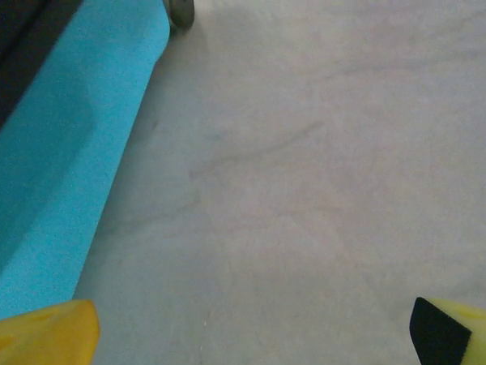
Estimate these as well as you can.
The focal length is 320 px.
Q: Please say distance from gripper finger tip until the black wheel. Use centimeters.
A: approx. 31 centimetres
